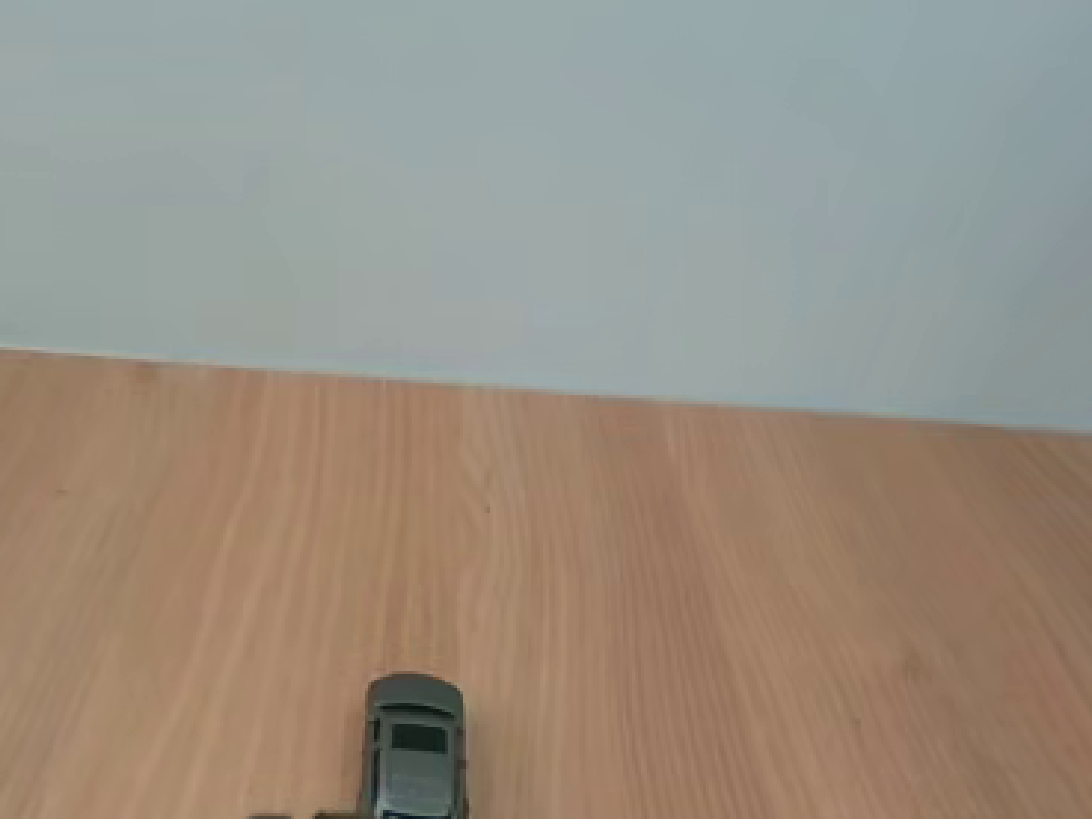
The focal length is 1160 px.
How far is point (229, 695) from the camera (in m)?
0.325
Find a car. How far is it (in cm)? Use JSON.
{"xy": [416, 713], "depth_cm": 29.6}
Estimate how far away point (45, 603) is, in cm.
35.1
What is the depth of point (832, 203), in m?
0.448
